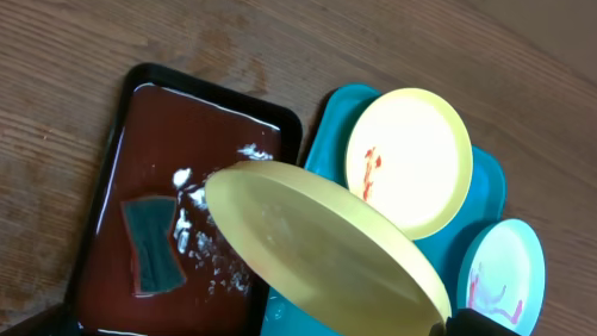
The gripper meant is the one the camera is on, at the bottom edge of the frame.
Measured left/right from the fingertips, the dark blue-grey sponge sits 11.1 cm left.
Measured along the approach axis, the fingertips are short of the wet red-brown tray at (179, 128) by 31.9 cm.
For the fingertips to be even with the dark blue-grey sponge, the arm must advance 25.3 cm.
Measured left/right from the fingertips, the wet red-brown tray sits 8.9 cm left.
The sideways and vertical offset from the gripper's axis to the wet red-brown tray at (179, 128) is 8.9 cm left and 4.9 cm down.
